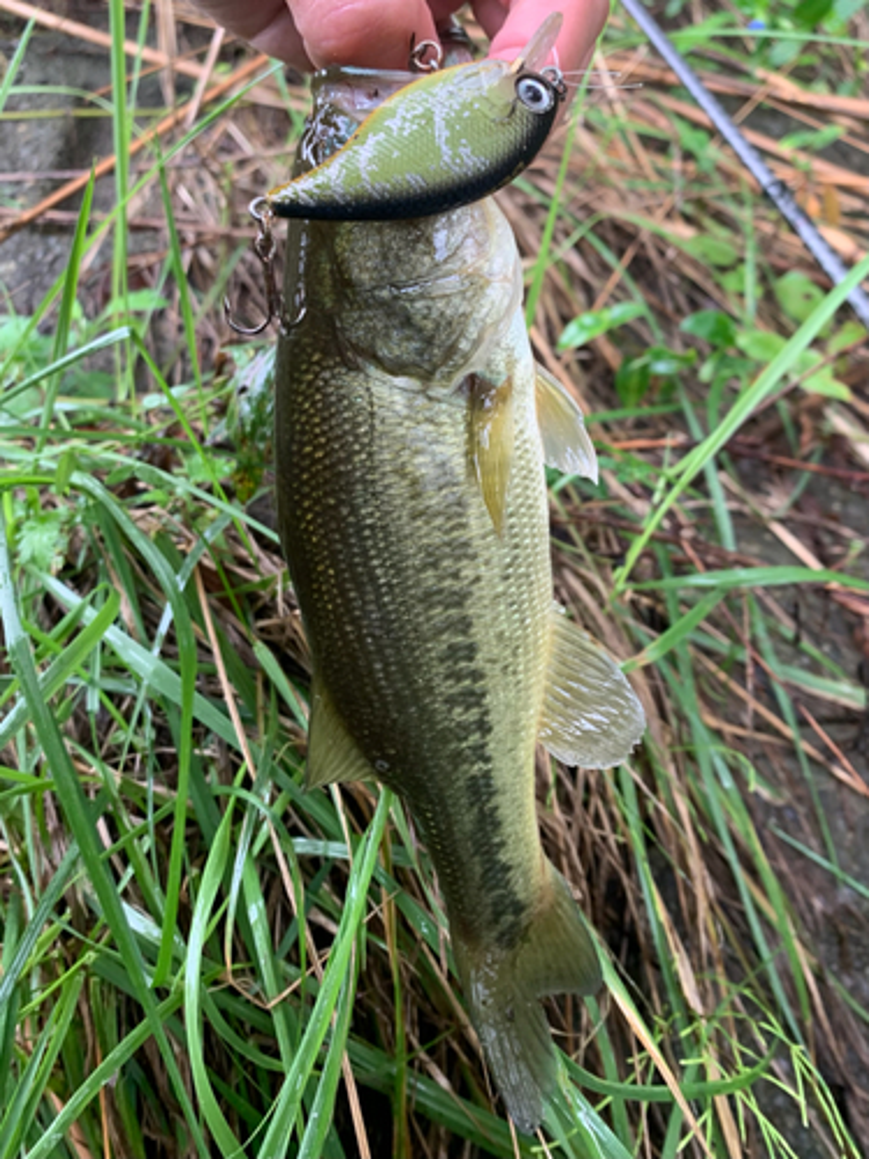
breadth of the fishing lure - 2.6 cm
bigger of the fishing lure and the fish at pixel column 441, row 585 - the fish
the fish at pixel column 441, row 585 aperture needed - 5.6 cm
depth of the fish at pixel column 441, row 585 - 23.4 cm
